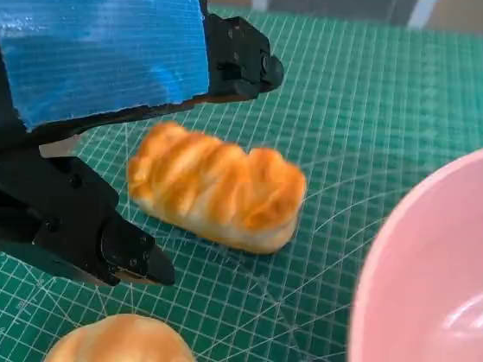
[INFO] distance camera to the bowl: 16.9 centimetres
[INFO] max dimension of the bread at (195,181): 10.9 centimetres
[INFO] width of the bread at (195,181): 5.9 centimetres
[INFO] the bread at (195,181) distance from viewpoint: 20.1 centimetres
